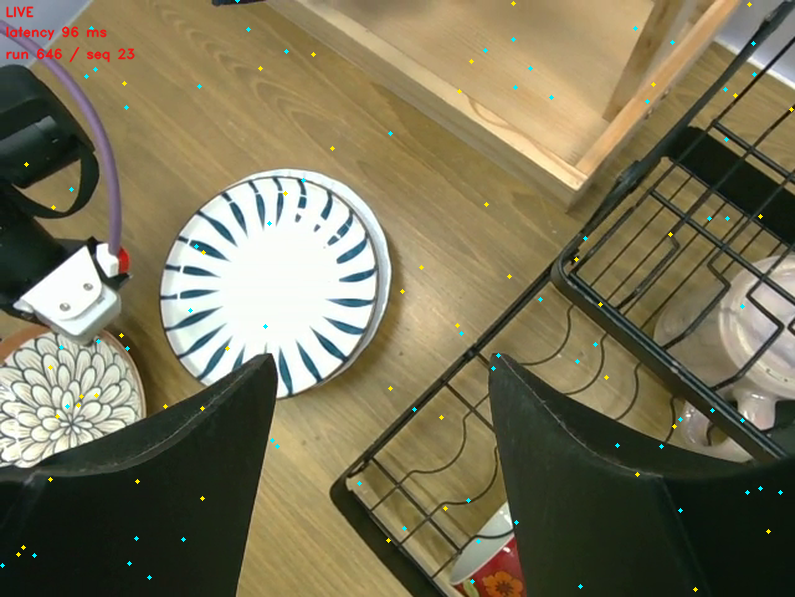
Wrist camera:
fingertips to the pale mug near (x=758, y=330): 247 mm
